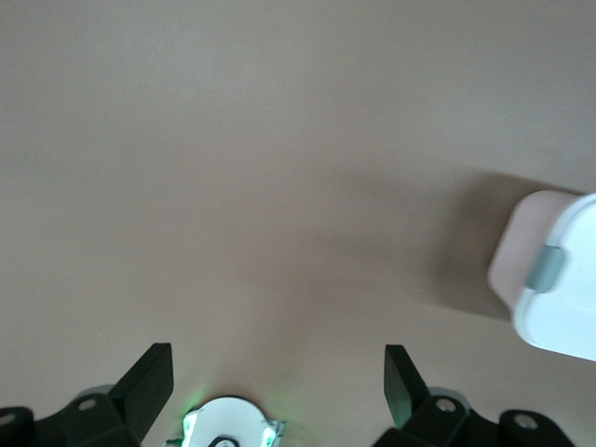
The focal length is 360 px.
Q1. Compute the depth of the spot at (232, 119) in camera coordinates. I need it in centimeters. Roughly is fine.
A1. 57 centimeters

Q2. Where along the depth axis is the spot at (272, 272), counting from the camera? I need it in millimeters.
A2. 646 millimeters

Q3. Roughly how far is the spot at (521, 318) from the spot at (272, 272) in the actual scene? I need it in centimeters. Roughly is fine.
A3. 39 centimeters

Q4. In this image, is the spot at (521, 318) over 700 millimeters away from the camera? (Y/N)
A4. N

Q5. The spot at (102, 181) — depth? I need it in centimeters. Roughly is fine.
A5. 60 centimeters

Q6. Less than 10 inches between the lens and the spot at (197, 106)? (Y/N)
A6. N

